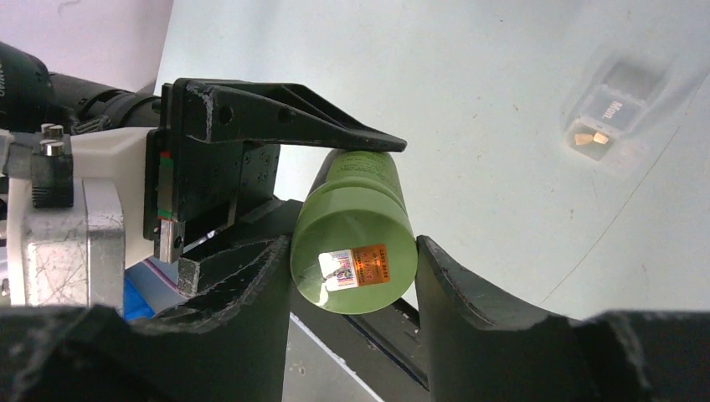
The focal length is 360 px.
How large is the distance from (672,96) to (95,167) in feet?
1.25

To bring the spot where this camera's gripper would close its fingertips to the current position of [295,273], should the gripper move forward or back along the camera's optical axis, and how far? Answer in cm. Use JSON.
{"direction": "back", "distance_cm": 2.1}

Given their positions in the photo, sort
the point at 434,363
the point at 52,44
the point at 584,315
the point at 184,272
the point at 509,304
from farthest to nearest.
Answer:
1. the point at 52,44
2. the point at 584,315
3. the point at 184,272
4. the point at 434,363
5. the point at 509,304

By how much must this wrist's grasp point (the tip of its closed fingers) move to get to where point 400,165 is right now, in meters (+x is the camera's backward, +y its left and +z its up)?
(-0.258, -0.049, 0.059)

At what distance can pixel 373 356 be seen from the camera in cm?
45.7

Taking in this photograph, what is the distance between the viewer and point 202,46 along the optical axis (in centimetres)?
54.8

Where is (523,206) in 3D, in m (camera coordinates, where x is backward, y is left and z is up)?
(-0.347, -0.160, -0.004)

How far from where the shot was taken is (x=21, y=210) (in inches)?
3.78

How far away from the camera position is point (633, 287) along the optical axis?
31.0 cm

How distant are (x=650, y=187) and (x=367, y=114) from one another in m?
0.28

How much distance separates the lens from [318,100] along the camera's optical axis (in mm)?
218

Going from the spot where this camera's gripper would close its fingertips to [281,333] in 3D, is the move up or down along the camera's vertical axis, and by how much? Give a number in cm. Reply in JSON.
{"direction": "down", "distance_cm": 2.1}

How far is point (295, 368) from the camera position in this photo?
53.3 cm

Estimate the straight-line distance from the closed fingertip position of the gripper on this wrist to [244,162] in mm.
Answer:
86

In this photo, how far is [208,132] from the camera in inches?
5.49

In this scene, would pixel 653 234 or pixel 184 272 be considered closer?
pixel 184 272

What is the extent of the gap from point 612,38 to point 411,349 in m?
0.37

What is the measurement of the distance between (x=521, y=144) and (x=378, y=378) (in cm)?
32.8

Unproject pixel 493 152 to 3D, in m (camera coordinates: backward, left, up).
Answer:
(-0.355, -0.134, 0.049)

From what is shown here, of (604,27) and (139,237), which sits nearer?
(139,237)

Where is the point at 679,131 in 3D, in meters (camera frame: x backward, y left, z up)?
(-0.281, -0.253, 0.056)

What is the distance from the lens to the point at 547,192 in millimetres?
334

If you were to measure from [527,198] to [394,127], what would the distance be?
157mm

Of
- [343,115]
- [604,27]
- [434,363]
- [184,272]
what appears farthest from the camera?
[604,27]

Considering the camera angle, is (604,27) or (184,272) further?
(604,27)

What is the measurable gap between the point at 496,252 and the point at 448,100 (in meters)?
0.16

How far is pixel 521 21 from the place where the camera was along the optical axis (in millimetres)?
327
